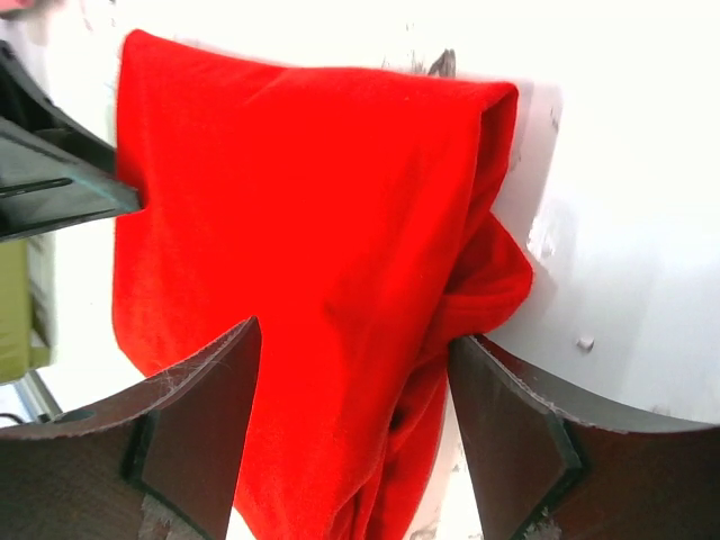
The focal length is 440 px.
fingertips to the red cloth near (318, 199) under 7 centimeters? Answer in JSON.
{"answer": true}
